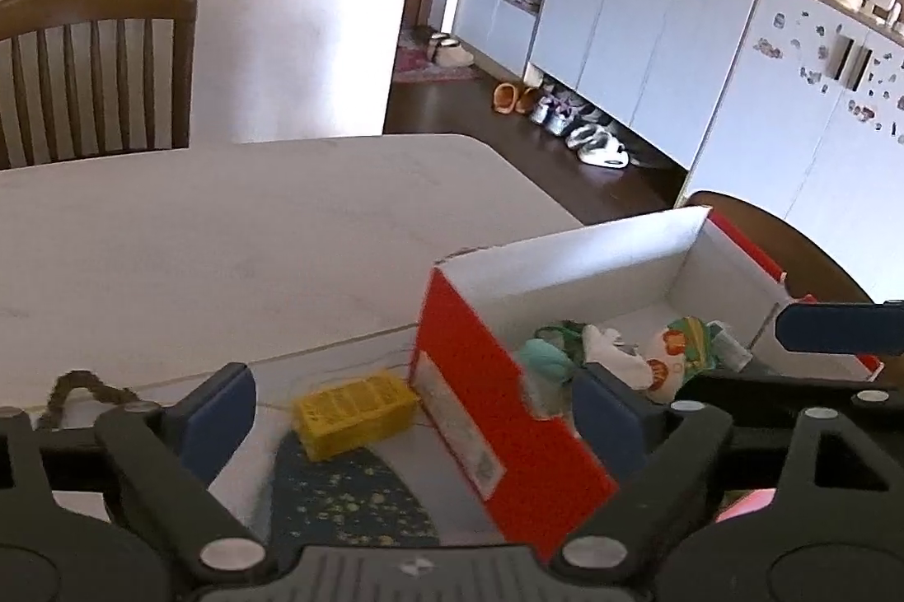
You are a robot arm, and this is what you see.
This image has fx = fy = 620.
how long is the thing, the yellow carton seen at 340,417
Approximately 76 millimetres.
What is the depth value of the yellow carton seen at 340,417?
Approximately 352 millimetres.
